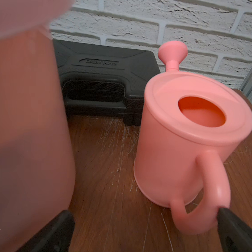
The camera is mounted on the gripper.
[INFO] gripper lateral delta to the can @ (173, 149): right 0.020 m
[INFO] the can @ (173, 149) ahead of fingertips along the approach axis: 0.033 m
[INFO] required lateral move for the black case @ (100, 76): left
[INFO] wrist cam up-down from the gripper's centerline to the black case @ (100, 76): up 0.054 m
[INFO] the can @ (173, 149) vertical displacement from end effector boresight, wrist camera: up 0.027 m
